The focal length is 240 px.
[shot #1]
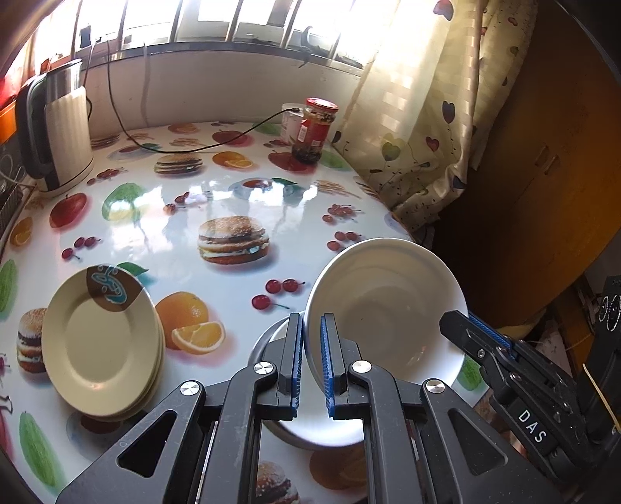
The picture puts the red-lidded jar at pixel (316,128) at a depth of 41.4 centimetres.
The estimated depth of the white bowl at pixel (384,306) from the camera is 16.0 centimetres.
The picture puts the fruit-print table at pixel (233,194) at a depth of 35.0 centimetres.
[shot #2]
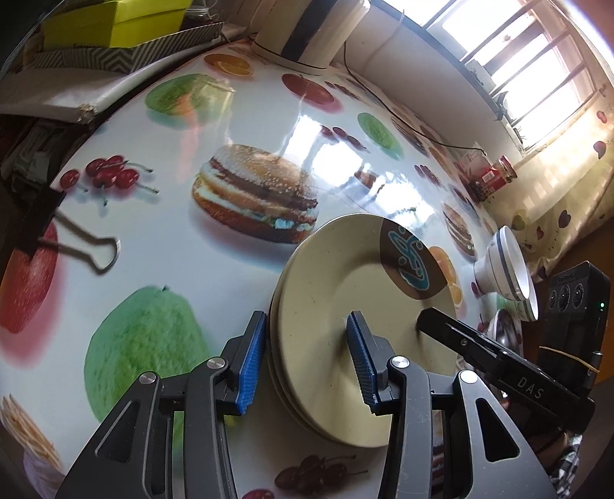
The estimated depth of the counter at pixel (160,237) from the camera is 11.8 centimetres.
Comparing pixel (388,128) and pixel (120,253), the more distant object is pixel (388,128).
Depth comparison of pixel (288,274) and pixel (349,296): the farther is pixel (349,296).
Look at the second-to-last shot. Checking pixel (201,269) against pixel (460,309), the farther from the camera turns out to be pixel (201,269).
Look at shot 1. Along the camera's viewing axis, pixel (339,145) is 60.1 centimetres out.
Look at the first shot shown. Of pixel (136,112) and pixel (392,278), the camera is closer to pixel (392,278).
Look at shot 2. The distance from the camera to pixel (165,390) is 6.2 centimetres.
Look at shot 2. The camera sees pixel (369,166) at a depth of 24.6 centimetres.
